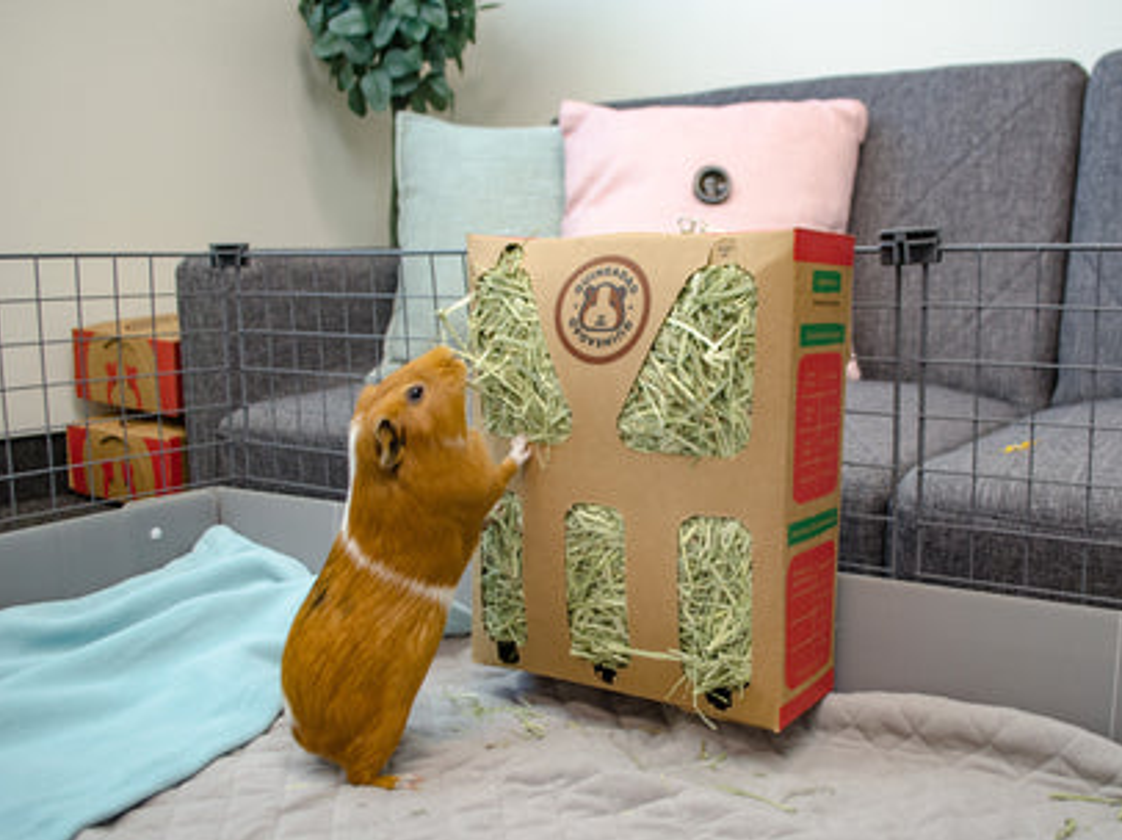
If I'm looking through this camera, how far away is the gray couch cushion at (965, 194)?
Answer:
approximately 208.7 centimetres
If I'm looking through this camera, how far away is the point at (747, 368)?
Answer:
approximately 139.4 centimetres
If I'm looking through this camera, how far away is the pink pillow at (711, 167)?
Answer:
approximately 203.2 centimetres
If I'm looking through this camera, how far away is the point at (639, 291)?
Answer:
approximately 142.9 centimetres
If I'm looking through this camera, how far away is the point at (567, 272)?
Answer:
approximately 146.9 centimetres
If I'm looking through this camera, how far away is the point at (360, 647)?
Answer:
approximately 137.5 centimetres
